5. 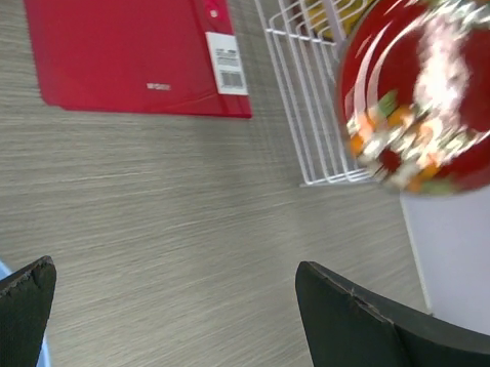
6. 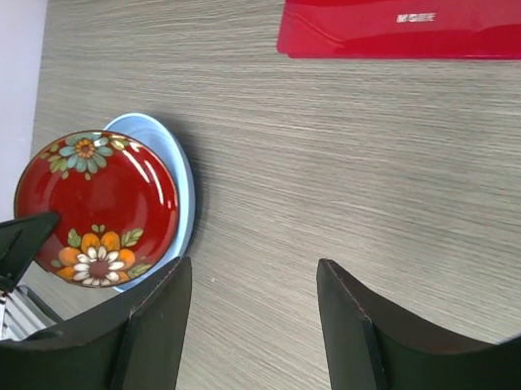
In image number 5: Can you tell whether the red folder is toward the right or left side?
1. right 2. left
2. left
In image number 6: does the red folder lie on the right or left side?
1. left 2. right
2. right
